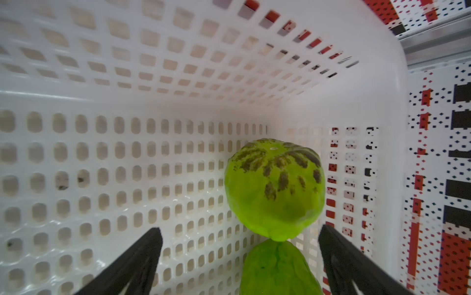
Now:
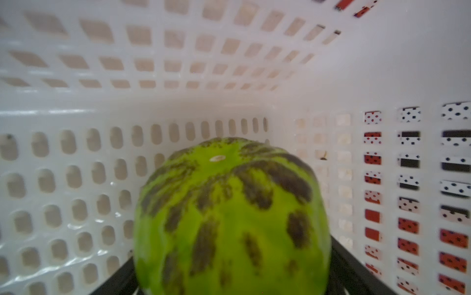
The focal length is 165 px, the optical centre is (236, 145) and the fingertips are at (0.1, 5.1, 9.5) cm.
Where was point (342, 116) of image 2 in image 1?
[316, 129]
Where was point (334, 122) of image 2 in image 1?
[312, 132]
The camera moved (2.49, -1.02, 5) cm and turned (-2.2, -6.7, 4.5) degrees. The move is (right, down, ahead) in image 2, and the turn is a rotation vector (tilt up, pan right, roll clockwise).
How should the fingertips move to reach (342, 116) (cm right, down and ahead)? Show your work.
Same point in image 1: (316, 129)
Lens distortion: small
Corrected for the turn = (316, 129) rotated by (2.2, 6.7, -4.5) degrees = (340, 114)
Parallax in x = 340 − 342 = -2 px, too small to triangulate
Estimated depth ≈ 10.1 cm
Right of the camera ≈ 6.4 cm
Down from the camera ≈ -1.6 cm
Offset = (right, down, depth) − fingertips = (6.4, -1.6, 10.1) − (0.1, 5.1, 9.5) = (6.3, -6.7, 0.6) cm
Is that point where the fingertips would close? no
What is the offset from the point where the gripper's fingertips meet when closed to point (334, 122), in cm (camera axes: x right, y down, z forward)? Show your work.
Same point in image 1: (312, 132)
Lens distortion: small
Corrected for the turn = (312, 132) rotated by (2.2, 6.7, -4.5) degrees = (336, 117)
Parallax in y = 117 − 122 = -5 px, too small to triangulate
Estimated depth ≈ 10.5 cm
Right of the camera ≈ 6.2 cm
Down from the camera ≈ -1.3 cm
Offset = (right, down, depth) − fingertips = (6.2, -1.3, 10.5) − (0.1, 5.1, 9.5) = (6.1, -6.4, 1.0) cm
Is that point where the fingertips would close? no
